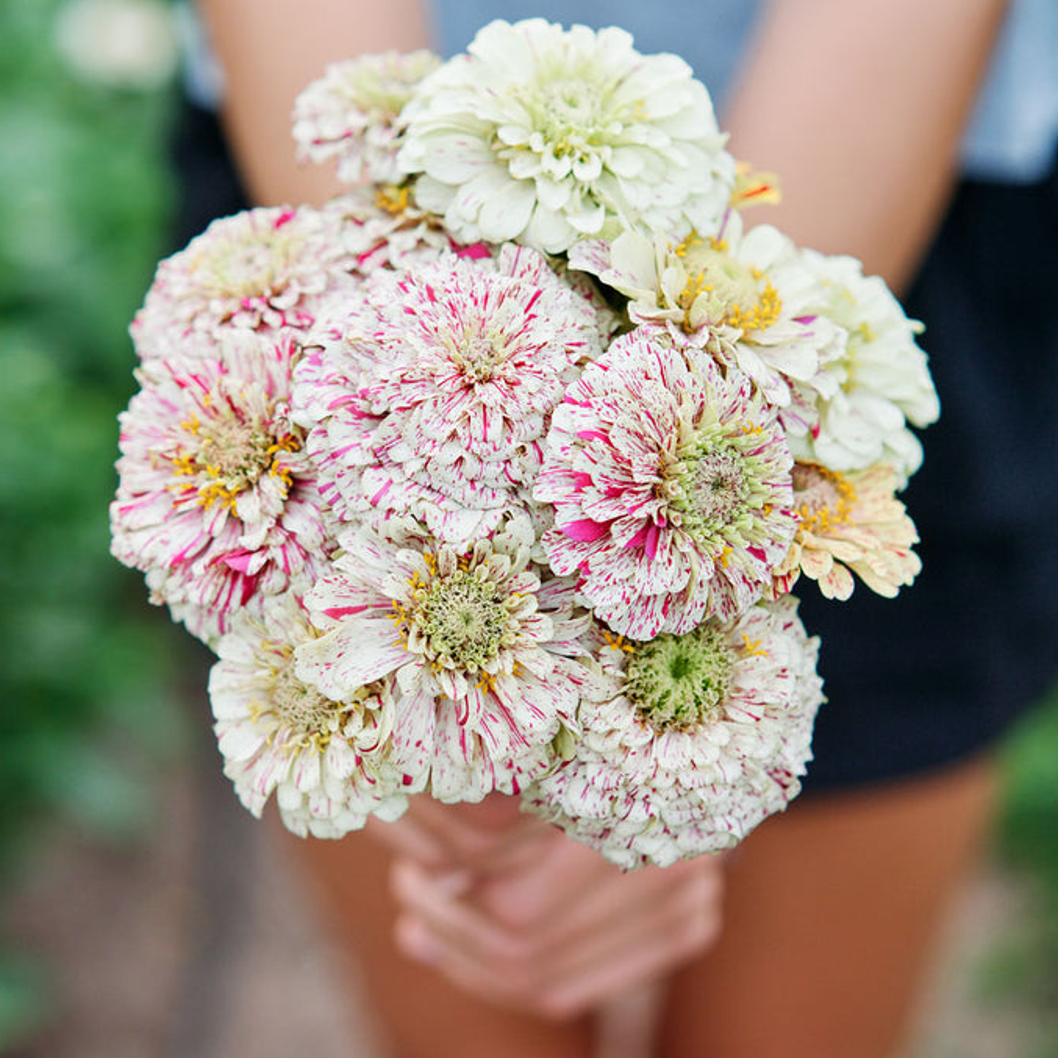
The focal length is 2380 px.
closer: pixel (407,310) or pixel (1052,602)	Pixel (407,310)
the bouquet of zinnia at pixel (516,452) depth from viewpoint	0.585 meters
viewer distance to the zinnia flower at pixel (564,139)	0.606 meters
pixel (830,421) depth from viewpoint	0.614 meters
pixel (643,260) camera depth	0.594 meters
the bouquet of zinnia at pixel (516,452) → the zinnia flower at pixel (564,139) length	0.084 meters
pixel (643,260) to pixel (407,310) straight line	0.061 meters
